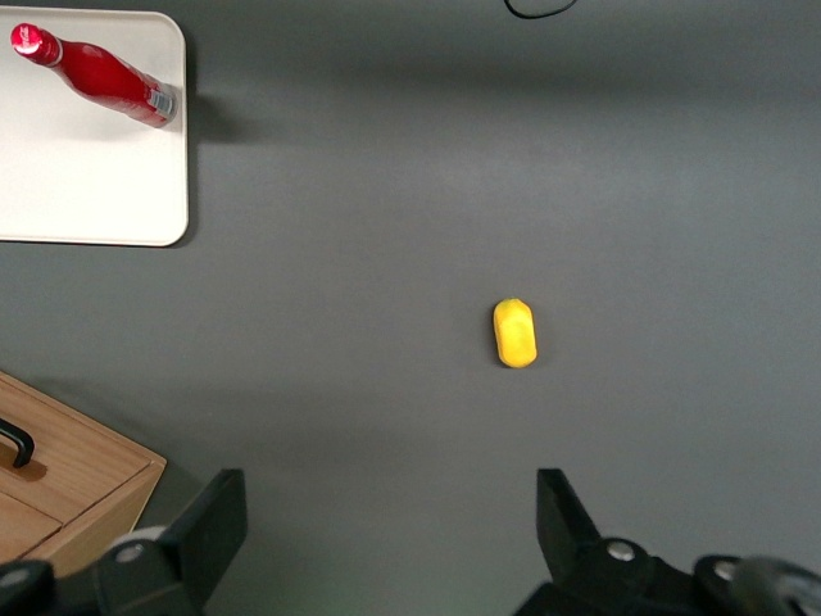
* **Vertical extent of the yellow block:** 46 mm
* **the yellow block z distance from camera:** 564 mm
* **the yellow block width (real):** 44 mm
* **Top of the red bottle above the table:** 182 mm
